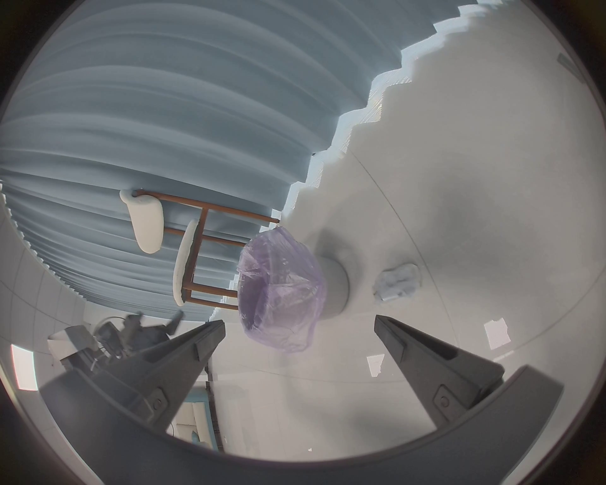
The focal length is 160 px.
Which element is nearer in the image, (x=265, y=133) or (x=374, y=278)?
(x=374, y=278)

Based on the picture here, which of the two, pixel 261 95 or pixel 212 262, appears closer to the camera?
pixel 261 95

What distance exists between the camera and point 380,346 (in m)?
0.303

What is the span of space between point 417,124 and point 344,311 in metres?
0.520

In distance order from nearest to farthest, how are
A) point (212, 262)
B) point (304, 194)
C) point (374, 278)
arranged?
1. point (374, 278)
2. point (304, 194)
3. point (212, 262)

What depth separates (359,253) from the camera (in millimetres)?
409

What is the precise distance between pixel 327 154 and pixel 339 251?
15.83 inches

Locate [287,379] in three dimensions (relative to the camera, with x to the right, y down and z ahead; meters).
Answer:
(-0.060, 0.563, 0.551)

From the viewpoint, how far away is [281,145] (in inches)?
22.82

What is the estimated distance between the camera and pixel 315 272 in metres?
0.269

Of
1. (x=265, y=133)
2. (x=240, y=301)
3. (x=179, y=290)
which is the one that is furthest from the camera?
(x=265, y=133)

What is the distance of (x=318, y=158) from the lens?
0.653 m

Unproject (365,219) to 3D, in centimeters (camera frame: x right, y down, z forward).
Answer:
(16.6, -5.9, 41.3)

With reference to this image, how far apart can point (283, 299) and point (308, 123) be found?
54.9 centimetres

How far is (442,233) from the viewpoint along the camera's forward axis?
0.815 ft

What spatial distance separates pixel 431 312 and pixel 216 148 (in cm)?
73.9

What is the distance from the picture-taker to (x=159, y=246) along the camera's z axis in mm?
758

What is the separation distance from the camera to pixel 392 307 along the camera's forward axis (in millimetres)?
306

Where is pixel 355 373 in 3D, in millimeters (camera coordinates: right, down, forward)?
(134, 326, 329)

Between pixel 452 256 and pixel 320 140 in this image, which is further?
pixel 320 140

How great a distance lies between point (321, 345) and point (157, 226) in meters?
0.933

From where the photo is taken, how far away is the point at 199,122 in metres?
0.421

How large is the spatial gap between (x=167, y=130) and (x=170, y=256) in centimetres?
85.4
